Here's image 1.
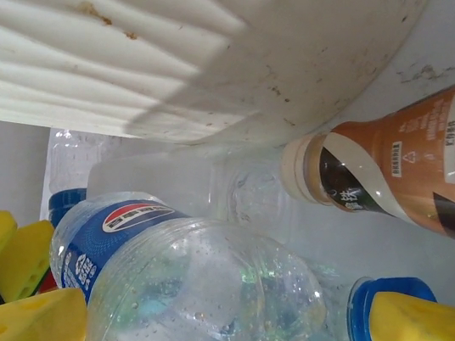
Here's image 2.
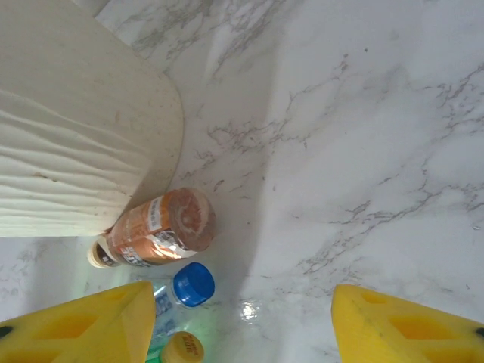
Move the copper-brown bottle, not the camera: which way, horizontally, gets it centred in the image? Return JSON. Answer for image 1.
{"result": "left"}
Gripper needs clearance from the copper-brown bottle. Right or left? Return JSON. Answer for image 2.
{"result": "right"}
